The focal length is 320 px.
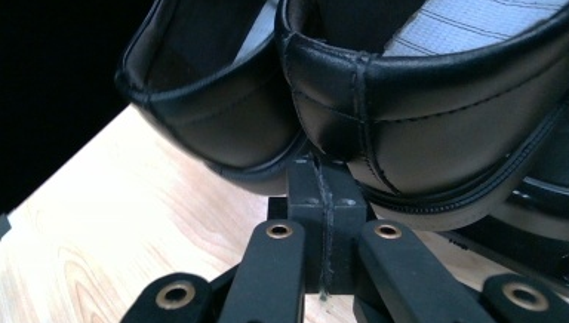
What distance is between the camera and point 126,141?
0.454 m

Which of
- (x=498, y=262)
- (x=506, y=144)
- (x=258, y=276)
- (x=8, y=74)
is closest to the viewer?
(x=258, y=276)

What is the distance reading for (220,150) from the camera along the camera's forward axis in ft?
0.455

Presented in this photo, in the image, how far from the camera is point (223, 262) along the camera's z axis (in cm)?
28.3

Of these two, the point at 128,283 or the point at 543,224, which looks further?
the point at 128,283

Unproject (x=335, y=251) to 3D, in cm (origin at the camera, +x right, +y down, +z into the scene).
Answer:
(1.3, 2.2, 8.0)

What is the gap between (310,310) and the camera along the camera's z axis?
233 millimetres

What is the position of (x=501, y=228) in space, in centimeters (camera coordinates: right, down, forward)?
(14.2, 4.4, 20.7)

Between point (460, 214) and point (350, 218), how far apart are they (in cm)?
5.3

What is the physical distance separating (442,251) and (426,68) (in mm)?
197

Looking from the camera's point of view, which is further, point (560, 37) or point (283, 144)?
point (283, 144)

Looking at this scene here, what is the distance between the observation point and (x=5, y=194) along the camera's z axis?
51.5 cm

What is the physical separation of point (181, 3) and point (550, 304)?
0.592 feet

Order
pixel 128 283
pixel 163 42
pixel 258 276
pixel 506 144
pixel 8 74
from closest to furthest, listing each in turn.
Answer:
1. pixel 258 276
2. pixel 506 144
3. pixel 163 42
4. pixel 128 283
5. pixel 8 74

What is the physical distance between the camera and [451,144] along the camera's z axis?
80 millimetres

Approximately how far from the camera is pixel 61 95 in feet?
1.755

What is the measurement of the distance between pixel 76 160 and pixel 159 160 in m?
0.168

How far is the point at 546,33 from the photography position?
2.34 inches

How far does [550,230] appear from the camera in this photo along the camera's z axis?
12.7 cm

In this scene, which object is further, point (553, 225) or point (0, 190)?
point (0, 190)

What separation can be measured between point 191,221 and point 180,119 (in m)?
0.224

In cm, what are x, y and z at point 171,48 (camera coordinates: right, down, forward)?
(-5.7, -5.7, 16.1)

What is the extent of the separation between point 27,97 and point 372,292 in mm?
624
